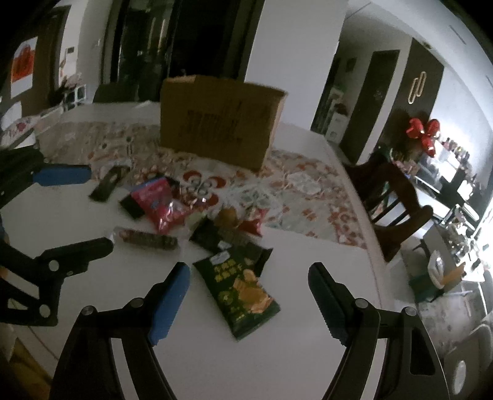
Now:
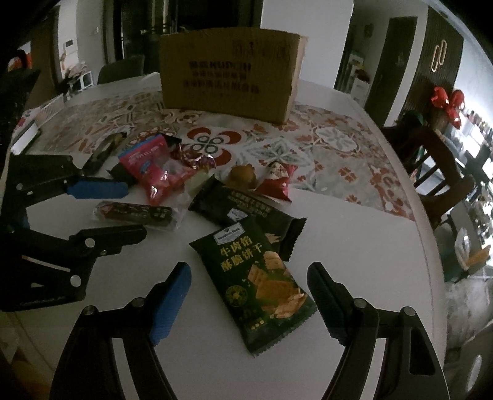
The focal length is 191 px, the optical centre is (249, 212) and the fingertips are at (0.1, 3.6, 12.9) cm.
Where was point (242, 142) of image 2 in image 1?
[226, 187]
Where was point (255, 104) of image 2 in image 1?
[238, 153]
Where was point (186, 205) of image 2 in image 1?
[187, 236]
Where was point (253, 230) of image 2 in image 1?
[236, 256]
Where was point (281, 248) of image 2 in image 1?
[255, 268]
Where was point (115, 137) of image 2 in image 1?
[120, 170]
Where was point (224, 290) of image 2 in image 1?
[217, 294]
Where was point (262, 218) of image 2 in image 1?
[241, 247]
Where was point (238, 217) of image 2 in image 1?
[225, 247]
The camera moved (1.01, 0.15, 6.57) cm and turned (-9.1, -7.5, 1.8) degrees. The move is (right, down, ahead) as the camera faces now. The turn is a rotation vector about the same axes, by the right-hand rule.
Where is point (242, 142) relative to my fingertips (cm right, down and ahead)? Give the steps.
Match in image 1: (226, 187)
Lens distortion: too large to triangulate
Estimated depth ≈ 23.3 cm
Right of the camera ≈ -0.9 cm
Down from the camera ≈ -8.9 cm
From the fingertips = (right, down, depth) − fingertips = (-0.9, -8.9, 23.3) − (0.1, 3.6, 12.9) = (-1.0, -12.5, 10.4) cm
Between the fingers? no
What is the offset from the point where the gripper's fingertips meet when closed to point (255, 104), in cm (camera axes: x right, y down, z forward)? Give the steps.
Match in image 1: (238, 153)
Lens distortion: too large to triangulate
Estimated depth ≈ 25.5 cm
Right of the camera ≈ 0.9 cm
Down from the camera ≈ -16.3 cm
From the fingertips = (right, down, depth) − fingertips = (0.9, -16.3, 25.5) − (0.1, 3.6, 12.9) = (0.8, -19.9, 12.6) cm
Between the fingers? no
